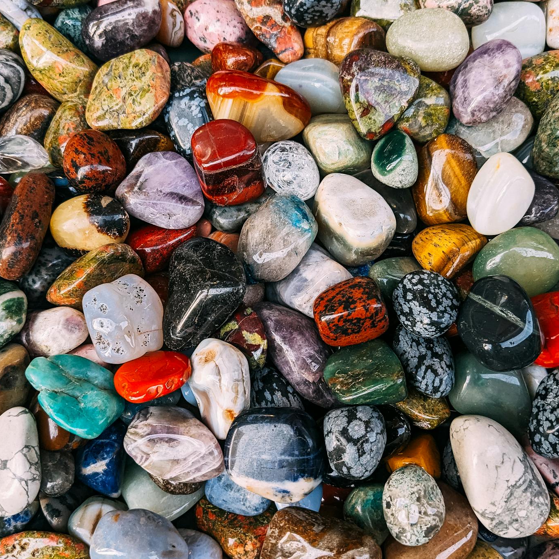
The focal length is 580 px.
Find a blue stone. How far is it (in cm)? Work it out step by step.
Position in the image: (275, 453)
Endpoints: (230, 430), (322, 477)
Apparent size = √((322 − 230)² + (477 − 430)²) = 103 px
Physical size ≈ 2.2 cm
Distance from the camera = focal length × physical size / apparent size = 580 × 2.2 / 103 = 12.4 cm
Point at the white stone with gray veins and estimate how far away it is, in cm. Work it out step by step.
Position in the image: (498, 478)
Endpoints: (461, 416), (532, 533)
Apparent size = √((532 − 461)² + (533 − 416)²) = 137 px
Physical size ≈ 2.9 cm
Distance from the camera = focal length × physical size / apparent size = 580 × 2.9 / 137 = 12.3 cm
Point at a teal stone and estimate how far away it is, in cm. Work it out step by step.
Position in the image: (75, 393)
Endpoints: (32, 361), (114, 421)
Apparent size = √((114 − 32)² + (421 − 361)²) = 102 px
Physical size ≈ 2.2 cm
Distance from the camera = focal length × physical size / apparent size = 580 × 2.2 / 102 = 12.5 cm
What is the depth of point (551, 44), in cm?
14.3
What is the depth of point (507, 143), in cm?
14.0
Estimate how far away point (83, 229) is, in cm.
13.6
